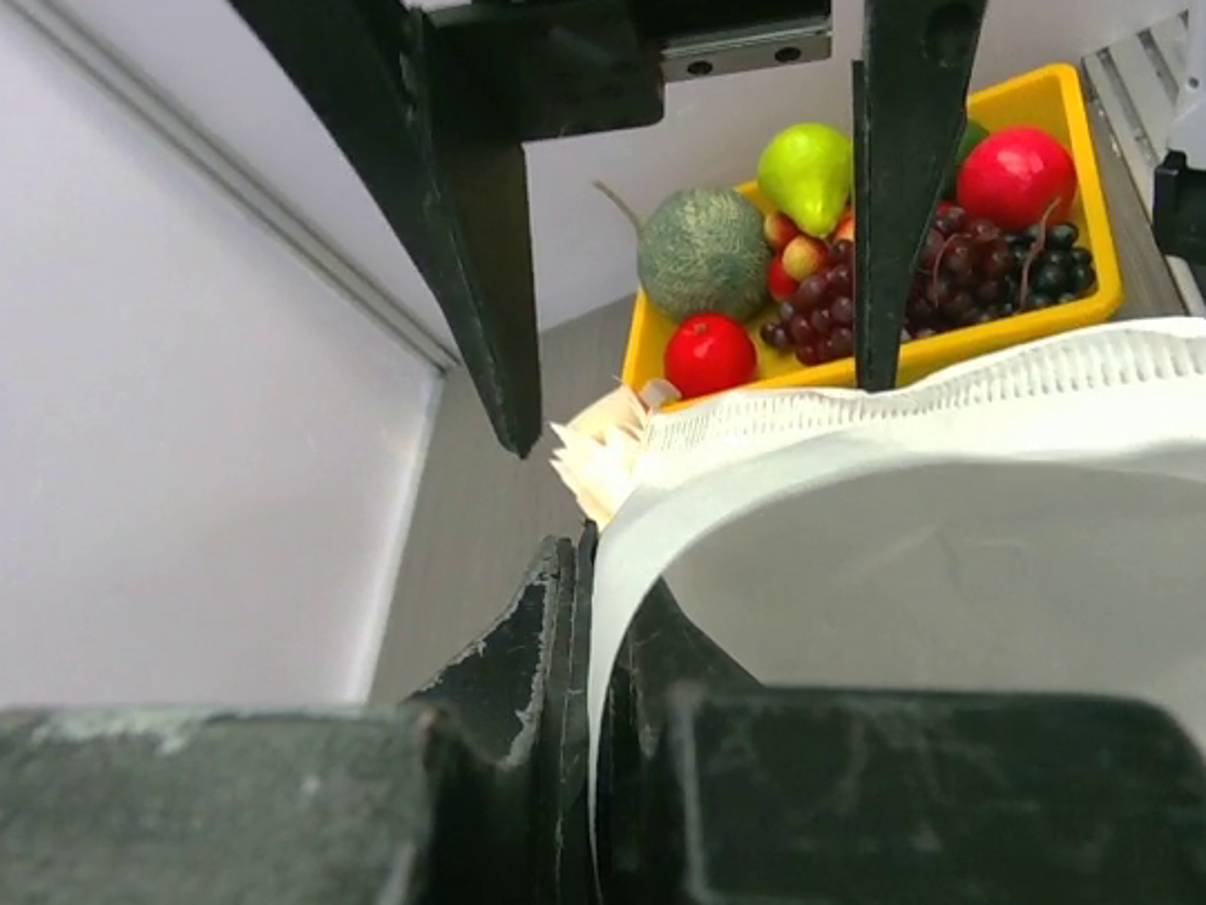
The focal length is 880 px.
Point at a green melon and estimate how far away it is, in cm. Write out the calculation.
Position in the image: (700, 244)
Edges: (637, 254), (769, 254)
Apparent size = 769 - 637 = 132 px
Real size: about 10.9 cm
Depth = focal length * real size / apparent size = 880 * 10.9 / 132 = 72.7 cm
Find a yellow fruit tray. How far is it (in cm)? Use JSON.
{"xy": [1044, 99], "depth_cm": 65.4}
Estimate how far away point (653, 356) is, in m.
0.766
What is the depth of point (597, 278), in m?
0.920
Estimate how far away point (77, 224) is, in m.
0.732
